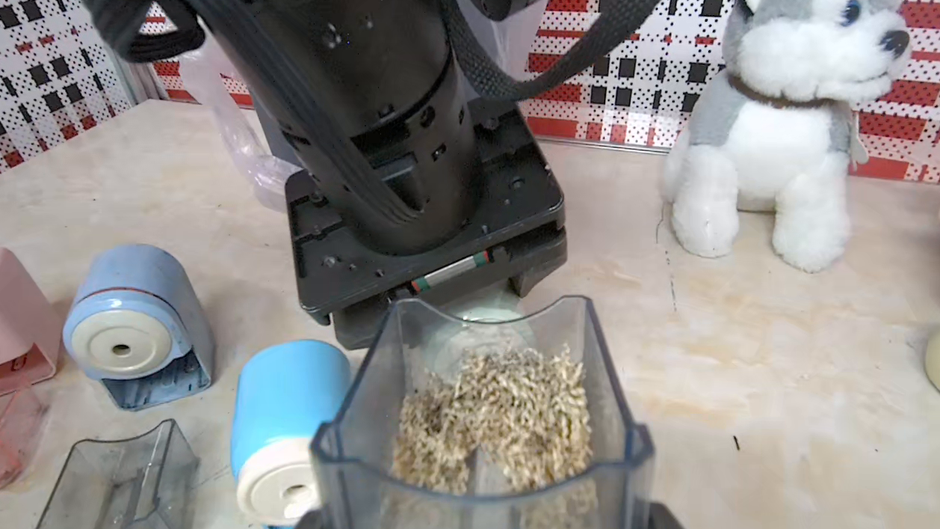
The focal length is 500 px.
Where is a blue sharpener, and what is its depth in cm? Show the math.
Location: (139, 343)
Edges: (102, 253), (165, 403)
Span in the image = sqrt((165 - 102)^2 + (403 - 253)^2) = 163 px
Real span: about 10.0 cm
Depth = focal length * real span / span in the image = 500 * 10.0 / 163 = 30.7 cm
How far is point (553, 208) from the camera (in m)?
0.18
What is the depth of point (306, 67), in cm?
11.7
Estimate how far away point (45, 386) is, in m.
0.35
